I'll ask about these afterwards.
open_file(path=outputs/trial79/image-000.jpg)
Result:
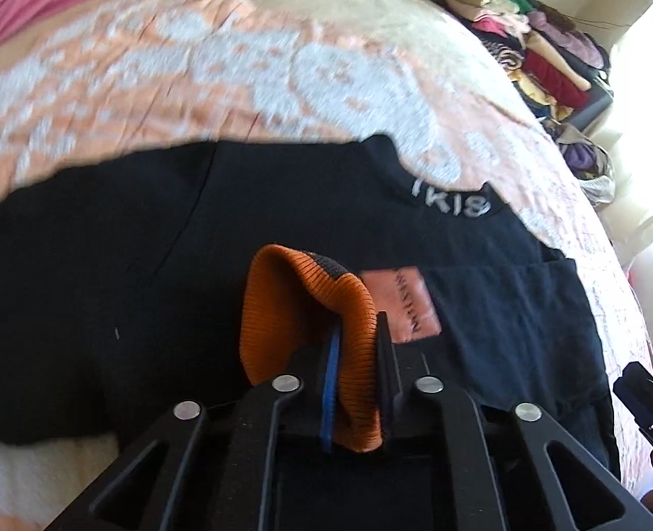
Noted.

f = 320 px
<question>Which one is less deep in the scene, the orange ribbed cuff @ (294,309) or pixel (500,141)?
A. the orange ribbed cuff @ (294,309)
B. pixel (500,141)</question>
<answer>A</answer>
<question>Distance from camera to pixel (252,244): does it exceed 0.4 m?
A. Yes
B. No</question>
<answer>B</answer>
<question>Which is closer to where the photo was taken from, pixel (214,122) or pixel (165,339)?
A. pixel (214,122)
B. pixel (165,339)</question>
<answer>B</answer>
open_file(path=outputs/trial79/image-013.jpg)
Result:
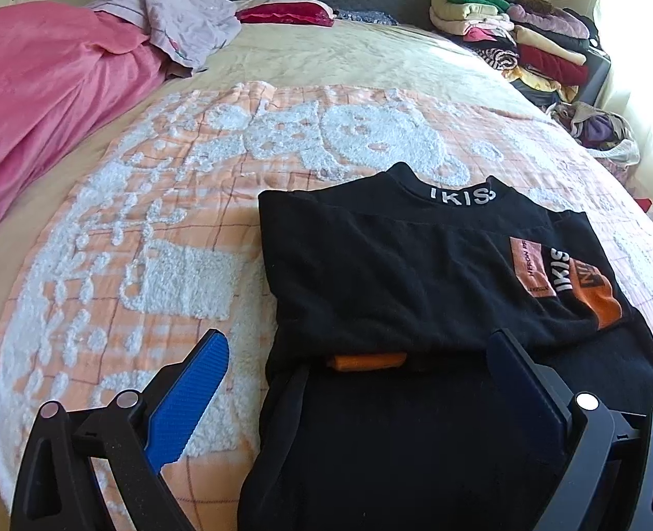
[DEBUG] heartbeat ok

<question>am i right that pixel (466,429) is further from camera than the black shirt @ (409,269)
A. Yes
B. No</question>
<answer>B</answer>
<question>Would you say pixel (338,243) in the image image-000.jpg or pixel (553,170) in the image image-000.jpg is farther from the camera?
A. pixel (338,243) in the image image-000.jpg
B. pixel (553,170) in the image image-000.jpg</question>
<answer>B</answer>
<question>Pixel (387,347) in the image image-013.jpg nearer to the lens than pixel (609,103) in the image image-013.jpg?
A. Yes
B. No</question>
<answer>A</answer>
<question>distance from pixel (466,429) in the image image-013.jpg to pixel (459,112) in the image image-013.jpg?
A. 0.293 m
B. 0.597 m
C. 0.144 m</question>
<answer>B</answer>
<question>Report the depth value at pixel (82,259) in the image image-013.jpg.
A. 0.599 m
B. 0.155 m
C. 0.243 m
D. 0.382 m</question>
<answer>C</answer>
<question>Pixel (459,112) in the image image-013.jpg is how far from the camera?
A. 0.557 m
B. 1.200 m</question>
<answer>A</answer>
